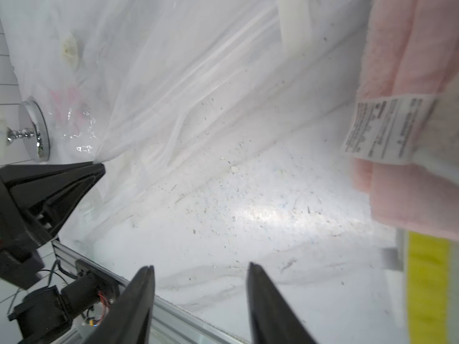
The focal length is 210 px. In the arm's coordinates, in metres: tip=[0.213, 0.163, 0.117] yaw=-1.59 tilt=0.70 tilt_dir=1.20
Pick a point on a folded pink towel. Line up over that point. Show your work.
Folded pink towel: at (416, 67)
Spot straight below the gripper: (283, 198)
Gap right in the picture ≈ 0.061 m
Gap up in the picture ≈ 0.087 m
Picture right, in the arm's axes = (cos(yaw), sin(yaw)) = (cos(-1.59), sin(-1.59)) = (-0.019, -1.000)
Picture up, in the arm's axes = (-sin(yaw), cos(yaw)) = (1.000, -0.019)
Move = gap right * picture right + gap up * picture up = 0.061 * (-0.019, -1.000) + 0.087 * (1.000, -0.019) = (0.086, -0.063) m
New position = tip + move = (0.213, 0.163) + (0.086, -0.063) = (0.299, 0.100) m
Length of the move = sqrt(0.086^2 + (-0.063)^2) = 0.107 m
Lined up to begin with (within 0.02 m)? 0.107 >= 0.02, so no
